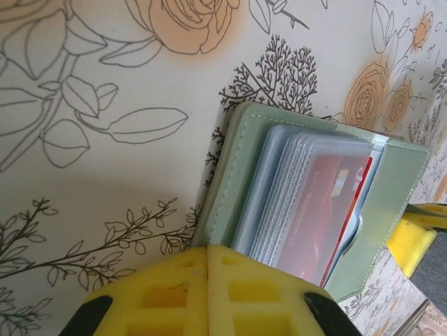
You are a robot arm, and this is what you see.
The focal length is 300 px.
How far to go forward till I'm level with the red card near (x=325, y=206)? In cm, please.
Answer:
1.8cm
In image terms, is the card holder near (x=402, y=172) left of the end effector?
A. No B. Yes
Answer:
A.
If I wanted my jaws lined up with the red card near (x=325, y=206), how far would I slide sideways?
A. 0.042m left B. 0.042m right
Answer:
B.
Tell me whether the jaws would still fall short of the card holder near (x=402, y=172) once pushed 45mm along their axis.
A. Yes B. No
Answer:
A.
